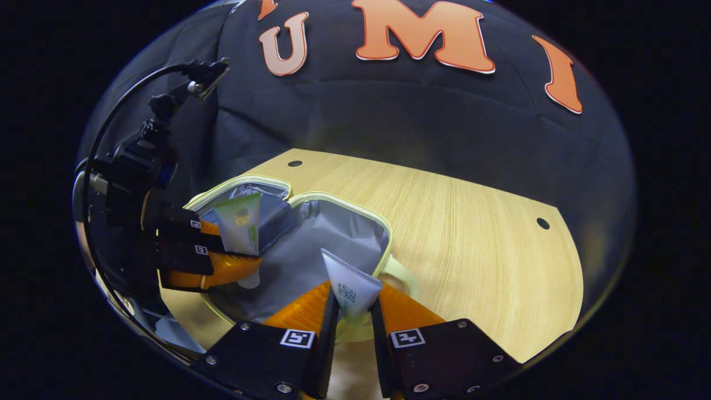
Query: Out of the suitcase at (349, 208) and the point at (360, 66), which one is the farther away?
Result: The point at (360, 66), by depth.
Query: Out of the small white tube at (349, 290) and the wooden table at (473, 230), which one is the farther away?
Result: The wooden table, by depth.
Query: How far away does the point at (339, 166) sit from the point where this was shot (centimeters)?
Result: Estimated at 61.5 cm.
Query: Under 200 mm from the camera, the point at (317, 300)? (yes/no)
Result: yes
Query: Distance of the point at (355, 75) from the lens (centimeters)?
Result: 43.7 cm, roughly.
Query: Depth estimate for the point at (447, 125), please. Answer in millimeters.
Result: About 437 mm.
